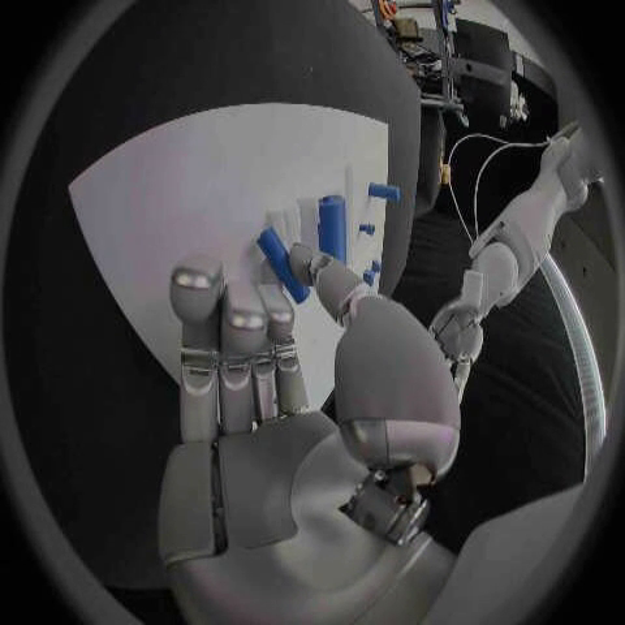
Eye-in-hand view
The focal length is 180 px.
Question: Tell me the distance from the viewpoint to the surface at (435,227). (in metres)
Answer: approx. 1.900 m

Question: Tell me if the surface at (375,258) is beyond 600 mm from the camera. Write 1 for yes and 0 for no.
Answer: 0

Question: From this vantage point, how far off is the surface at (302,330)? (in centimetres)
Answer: approx. 20.0 cm

